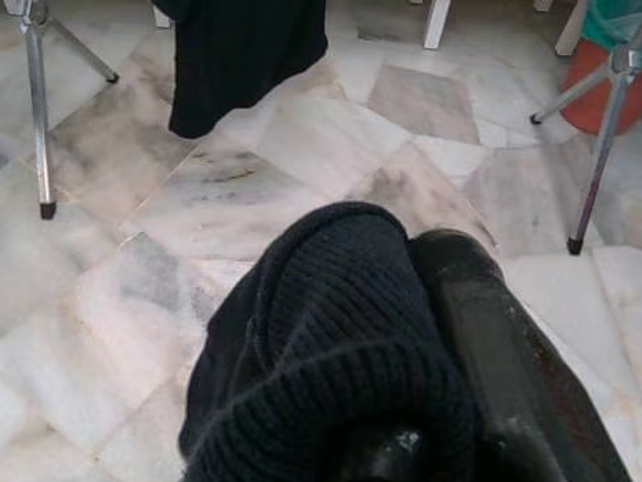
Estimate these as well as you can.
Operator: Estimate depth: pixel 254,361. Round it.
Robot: Pixel 254,361 sits about 3 in away.
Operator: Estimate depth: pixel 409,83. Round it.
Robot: Pixel 409,83 sits about 58 in away.
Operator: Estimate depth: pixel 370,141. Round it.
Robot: Pixel 370,141 sits about 52 in away.
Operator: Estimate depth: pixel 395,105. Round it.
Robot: Pixel 395,105 sits about 55 in away.
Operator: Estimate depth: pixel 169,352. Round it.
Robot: Pixel 169,352 sits about 37 in away.
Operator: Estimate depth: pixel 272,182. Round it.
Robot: Pixel 272,182 sits about 47 in away.
